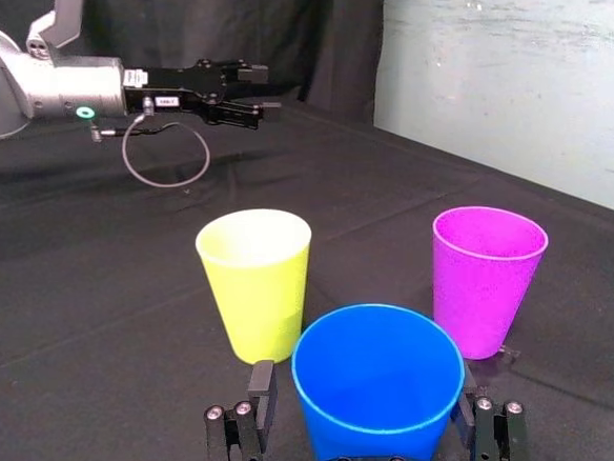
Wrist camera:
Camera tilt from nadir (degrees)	60°
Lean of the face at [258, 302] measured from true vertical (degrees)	9°
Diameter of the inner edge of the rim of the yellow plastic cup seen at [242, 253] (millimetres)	60 millimetres
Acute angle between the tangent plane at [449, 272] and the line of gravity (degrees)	8°
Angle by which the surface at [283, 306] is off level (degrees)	82°
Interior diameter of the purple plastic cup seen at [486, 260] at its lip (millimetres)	63 millimetres
